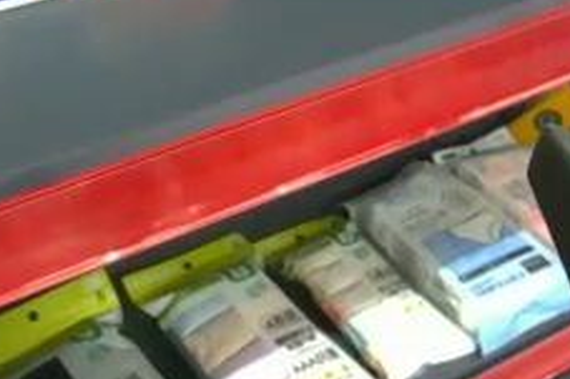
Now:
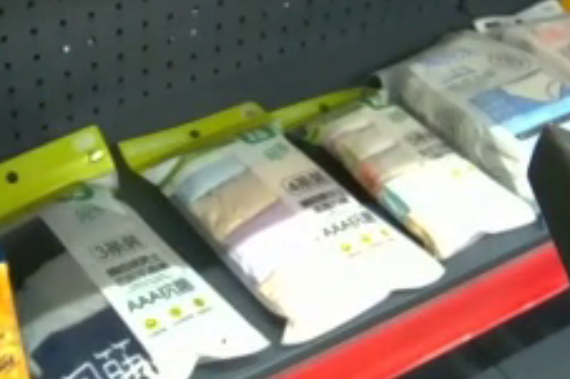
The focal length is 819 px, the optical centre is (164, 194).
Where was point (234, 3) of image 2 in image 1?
hidden
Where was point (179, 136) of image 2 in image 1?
[174, 268]
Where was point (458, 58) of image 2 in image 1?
[415, 198]
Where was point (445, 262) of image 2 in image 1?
out of view
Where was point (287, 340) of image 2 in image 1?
out of view
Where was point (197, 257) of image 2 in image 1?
out of view
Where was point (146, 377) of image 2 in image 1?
out of view
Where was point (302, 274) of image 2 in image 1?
out of view
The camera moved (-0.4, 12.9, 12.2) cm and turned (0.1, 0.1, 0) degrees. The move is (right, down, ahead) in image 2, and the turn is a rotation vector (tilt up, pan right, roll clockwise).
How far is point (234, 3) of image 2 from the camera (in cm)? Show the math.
Same point in image 1: hidden, so can't triangulate
Depth by eye ≈ 69.9 cm
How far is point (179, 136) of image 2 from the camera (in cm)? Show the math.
Same point in image 1: (174, 268)
Lens distortion: small
Without the rotation = (174, 268) rotated by (-0.1, -0.1, 0) degrees = (173, 269)
Shift in y = 269 − 136 = 133 px
Pixels from centre = 269 − 194 = 75 px
Depth = (focal length × move down − pixels from centre × move ahead) / shift = (819 × 12.9 − 75 × 12.2) / 133 = (10565.1 − 915) / 133 = 9650.1 / 133 = 72.6 cm
